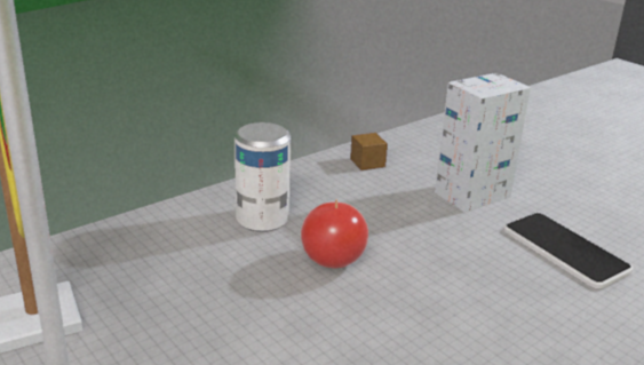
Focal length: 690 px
(1) Estimate the camera's range to the phone located at 569,250.
Solution: 834 millimeters
(2) What's the range from the camera to the can located at 262,176?
Solution: 820 millimeters
(3) closest to cam between the spot at 380,160 and the box located at 480,140?
Solution: The box located at 480,140
(4) Is the camera more than 2000 millimeters away from the spot at 551,255? (yes/no)
Solution: No
(5) Is the cube located at 368,151 more than 500 millimeters from where the picture was taken? (yes/no)
Solution: Yes
